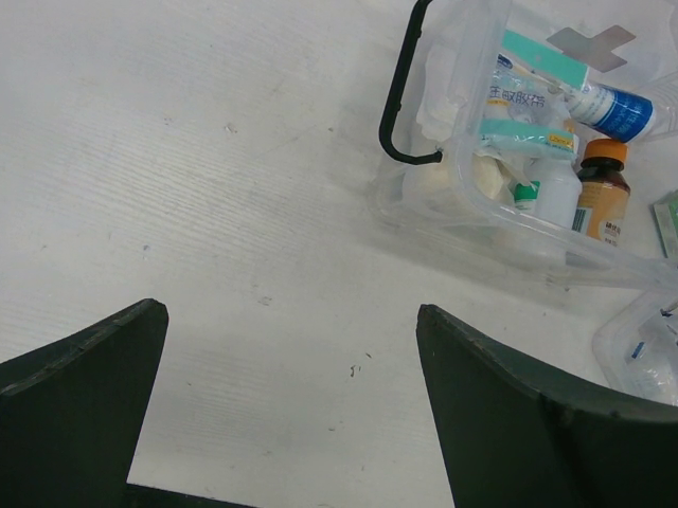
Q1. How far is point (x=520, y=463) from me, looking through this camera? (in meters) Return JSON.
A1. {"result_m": 0.079}

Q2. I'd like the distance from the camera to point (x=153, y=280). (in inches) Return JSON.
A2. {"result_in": 11.4}

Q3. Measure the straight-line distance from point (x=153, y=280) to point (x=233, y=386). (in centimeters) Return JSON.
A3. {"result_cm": 8.9}

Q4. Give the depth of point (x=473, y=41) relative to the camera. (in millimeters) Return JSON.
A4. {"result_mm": 243}

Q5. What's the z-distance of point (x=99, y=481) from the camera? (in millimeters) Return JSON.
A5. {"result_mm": 99}

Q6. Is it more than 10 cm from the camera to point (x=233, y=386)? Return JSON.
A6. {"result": true}

